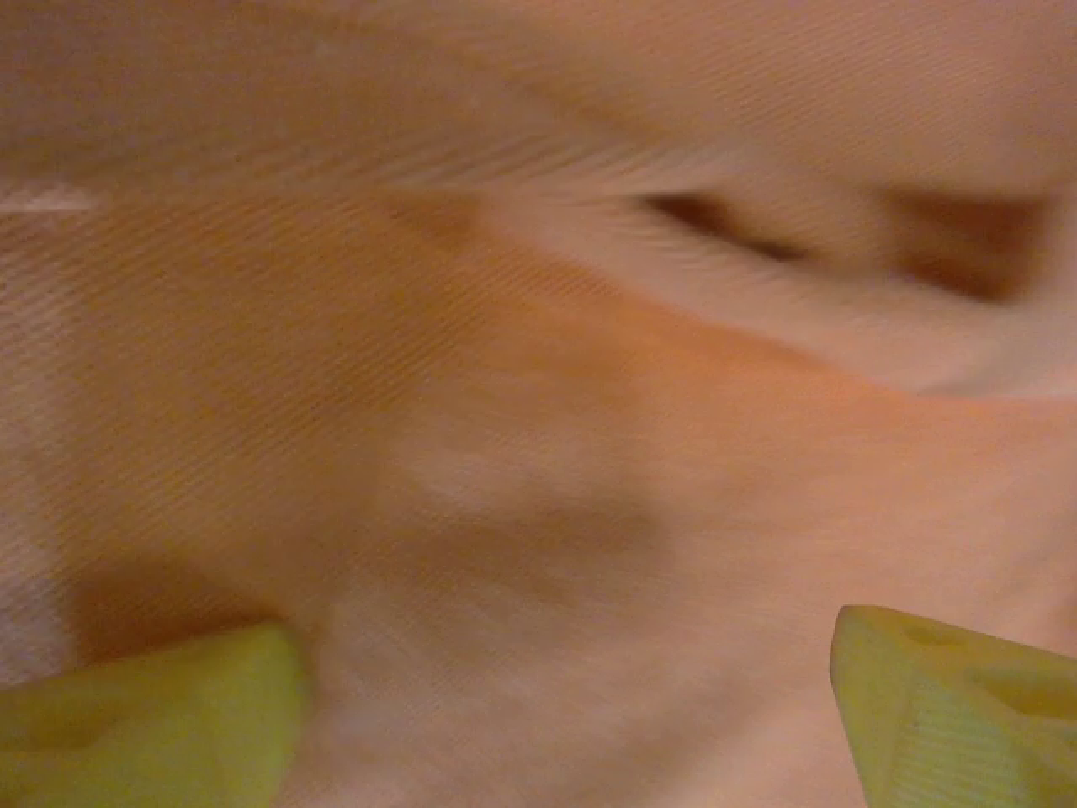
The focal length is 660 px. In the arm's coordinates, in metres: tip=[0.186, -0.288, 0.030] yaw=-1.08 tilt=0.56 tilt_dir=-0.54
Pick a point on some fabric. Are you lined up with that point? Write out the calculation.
Fabric: at (510, 345)
Spot straight below the gripper: (522, 611)
Offset right in the image ~ -0.001 m
Offset up in the image ~ 0.043 m
Image right, in the arm's axes = (cos(yaw), sin(yaw)) = (cos(-1.08), sin(-1.08)) = (0.471, -0.882)
Image up, in the arm's axes = (-sin(yaw), cos(yaw)) = (0.882, 0.471)
Move = offset right * image right + offset up * image up = -0.001 * (0.471, -0.882) + 0.043 * (0.882, 0.471) = (0.037, 0.021) m
New position = tip + move = (0.186, -0.288) + (0.037, 0.021) = (0.223, -0.267) m
Distance to move = sqrt(0.037**2 + 0.021**2) = 0.043 m
Lined up (within 0.02 m)? 0.043 >= 0.02, so no
